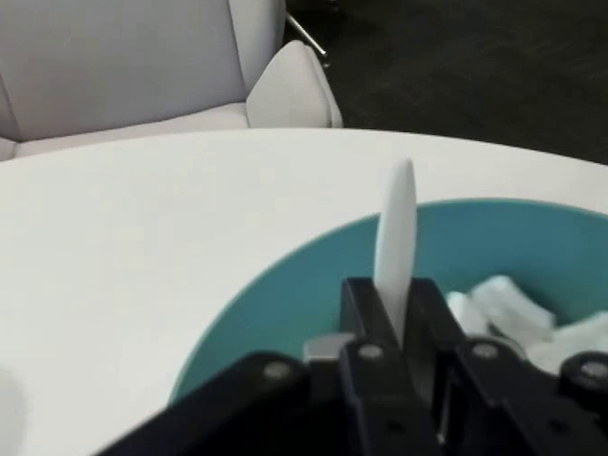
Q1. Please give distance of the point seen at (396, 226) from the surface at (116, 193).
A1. Around 264 mm, point to point.

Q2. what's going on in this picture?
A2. a dark gripper is holding a thin white object over a teal, round-edged container with some white items in it, on a white table with a light grey chair behind.

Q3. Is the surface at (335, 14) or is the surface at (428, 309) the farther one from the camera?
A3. The surface at (335, 14), I'd say.

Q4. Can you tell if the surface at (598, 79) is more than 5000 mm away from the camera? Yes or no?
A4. no

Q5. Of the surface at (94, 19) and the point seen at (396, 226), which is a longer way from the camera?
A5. The surface at (94, 19), by depth.

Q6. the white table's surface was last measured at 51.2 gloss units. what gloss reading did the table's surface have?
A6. 51.2 gloss units

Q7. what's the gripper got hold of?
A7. a thin, white, pointed object

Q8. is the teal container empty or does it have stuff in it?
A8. it has stuff in it

